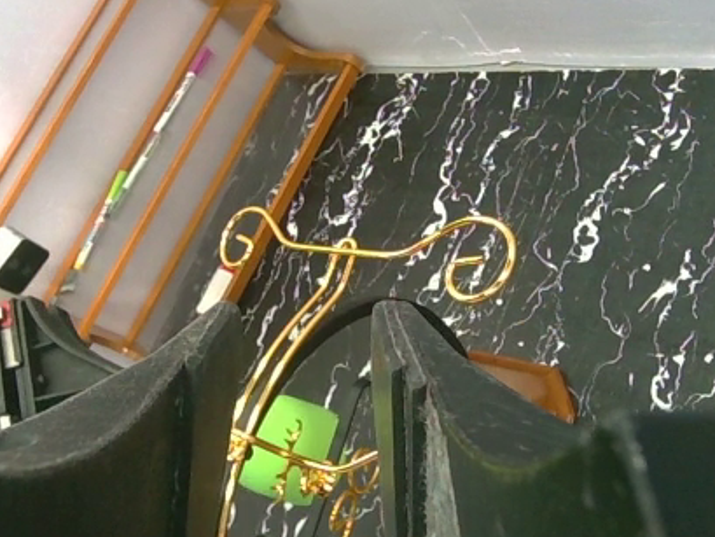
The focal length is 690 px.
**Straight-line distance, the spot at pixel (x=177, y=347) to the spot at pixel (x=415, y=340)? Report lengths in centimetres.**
roughly 3.9cm

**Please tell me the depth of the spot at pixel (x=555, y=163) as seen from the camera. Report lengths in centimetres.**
Approximately 67.5cm.

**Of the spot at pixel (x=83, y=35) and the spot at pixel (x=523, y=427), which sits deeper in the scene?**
The spot at pixel (x=83, y=35) is farther.

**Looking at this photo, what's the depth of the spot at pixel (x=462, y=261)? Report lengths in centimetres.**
About 67.6cm.

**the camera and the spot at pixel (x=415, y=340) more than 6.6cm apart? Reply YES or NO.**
YES

